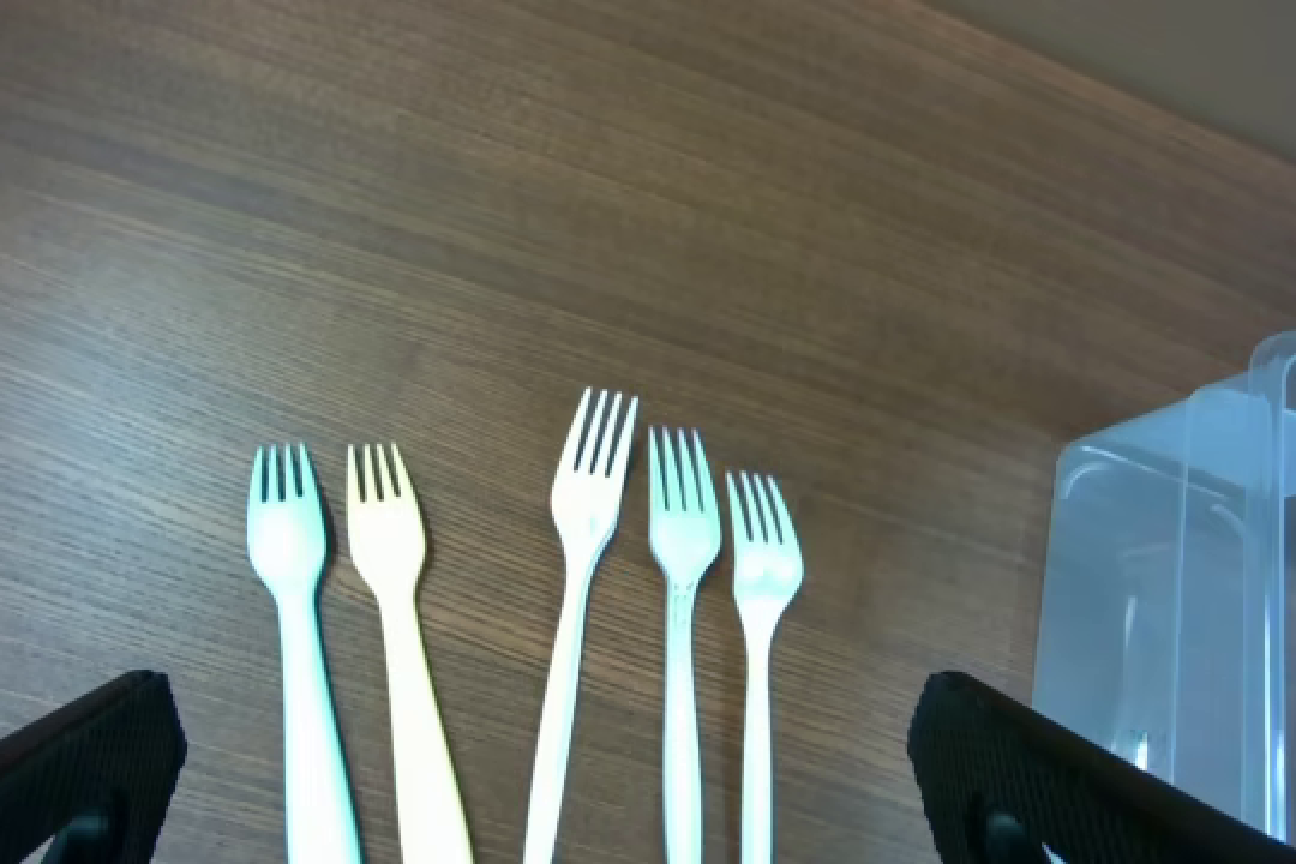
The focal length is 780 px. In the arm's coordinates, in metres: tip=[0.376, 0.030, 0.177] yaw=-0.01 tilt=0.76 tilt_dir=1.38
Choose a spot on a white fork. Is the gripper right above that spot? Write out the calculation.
White fork: at (591, 469)
Where the gripper would land: (456, 681)
Offset right in the image ≈ 0.048 m
Offset up in the image ≈ 0.078 m
Image right, in the arm's axes = (cos(yaw), sin(yaw)) = (cos(-0.01), sin(-0.01)) = (1.000, -0.010)
Image up, in the arm's axes = (-sin(yaw), cos(yaw)) = (0.010, 1.000)
Move = offset right * image right + offset up * image up = 0.048 * (1.000, -0.010) + 0.078 * (0.010, 1.000) = (0.049, 0.078) m
Target = tip + move = (0.376, 0.030) + (0.049, 0.078) = (0.425, 0.108) m
Distance to move = sqrt(0.049^2 + 0.078^2) = 0.092 m
Lined up (within 0.02 m)? 0.092 >= 0.02, so no
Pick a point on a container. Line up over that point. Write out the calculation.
Container: at (1179, 644)
Where the gripper would land: (456, 681)
Offset right in the image ≈ 0.239 m
Offset up in the image ≈ 0.012 m
Image right, in the arm's axes = (cos(yaw), sin(yaw)) = (cos(-0.01), sin(-0.01)) = (1.000, -0.010)
Image up, in the arm's axes = (-sin(yaw), cos(yaw)) = (0.010, 1.000)
Move = offset right * image right + offset up * image up = 0.239 * (1.000, -0.010) + 0.012 * (0.010, 1.000) = (0.239, 0.010) m
Target = tip + move = (0.376, 0.030) + (0.239, 0.010) = (0.615, 0.040) m
Distance to move = sqrt(0.239^2 + 0.010^2) = 0.239 m
Already lined up (within 0.02 m)? 0.239 >= 0.02, so no
